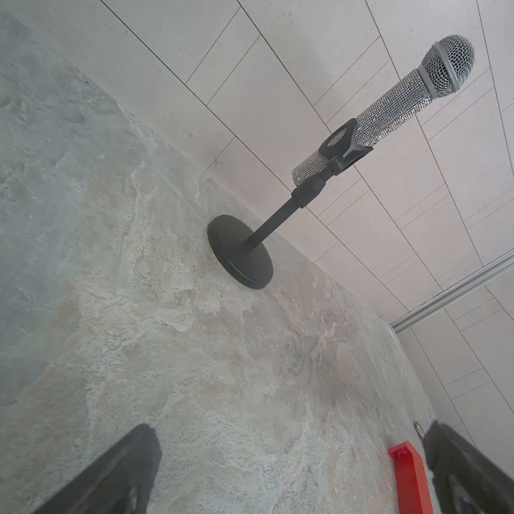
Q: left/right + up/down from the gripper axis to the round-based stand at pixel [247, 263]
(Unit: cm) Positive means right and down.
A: (-6.0, 7.1)
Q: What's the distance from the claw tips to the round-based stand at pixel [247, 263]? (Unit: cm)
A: 28.3
